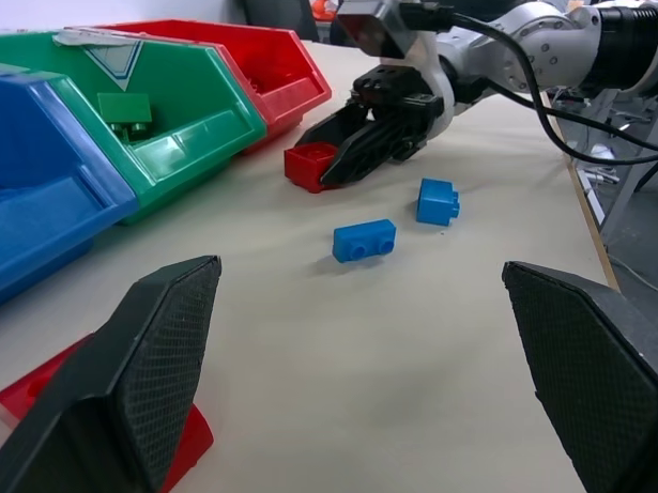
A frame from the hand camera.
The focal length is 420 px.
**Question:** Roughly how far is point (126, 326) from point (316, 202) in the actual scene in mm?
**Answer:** 204 mm.

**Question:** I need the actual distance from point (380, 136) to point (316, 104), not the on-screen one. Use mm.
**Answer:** 109 mm.

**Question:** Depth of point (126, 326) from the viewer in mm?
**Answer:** 67 mm.

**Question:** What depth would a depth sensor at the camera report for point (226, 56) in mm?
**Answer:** 296 mm.

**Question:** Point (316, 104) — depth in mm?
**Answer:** 364 mm.

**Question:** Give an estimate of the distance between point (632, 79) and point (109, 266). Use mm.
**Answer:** 362 mm.

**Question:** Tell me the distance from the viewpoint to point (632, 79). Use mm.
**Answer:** 296 mm.

